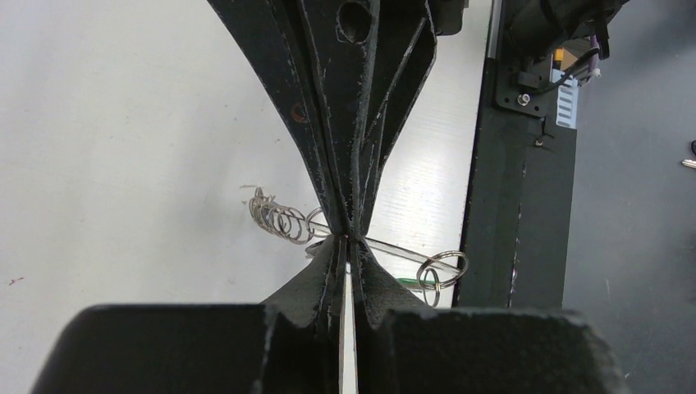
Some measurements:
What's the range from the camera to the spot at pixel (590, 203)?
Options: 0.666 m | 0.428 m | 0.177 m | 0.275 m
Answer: 0.428 m
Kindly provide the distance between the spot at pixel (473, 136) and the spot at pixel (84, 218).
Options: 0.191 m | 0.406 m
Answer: 0.406 m
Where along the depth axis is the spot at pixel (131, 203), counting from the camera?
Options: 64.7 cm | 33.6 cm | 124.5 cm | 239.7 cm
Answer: 33.6 cm
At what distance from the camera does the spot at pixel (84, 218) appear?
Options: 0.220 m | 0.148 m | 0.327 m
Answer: 0.327 m
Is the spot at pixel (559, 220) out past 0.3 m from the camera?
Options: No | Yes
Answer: Yes
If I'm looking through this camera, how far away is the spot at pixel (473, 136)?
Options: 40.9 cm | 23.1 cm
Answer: 40.9 cm
